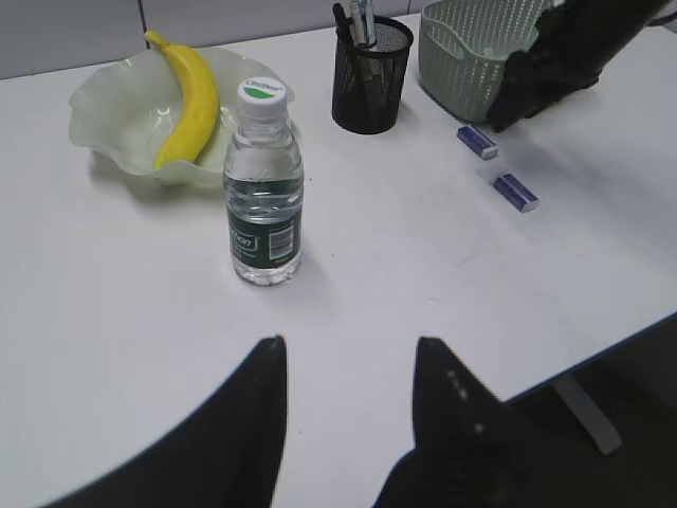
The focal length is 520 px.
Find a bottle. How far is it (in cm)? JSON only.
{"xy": [264, 166], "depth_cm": 34.7}
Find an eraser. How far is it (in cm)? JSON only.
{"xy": [469, 134], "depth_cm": 58.7}
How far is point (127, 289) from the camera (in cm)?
42.1
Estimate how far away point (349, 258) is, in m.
0.46
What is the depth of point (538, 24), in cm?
44.7
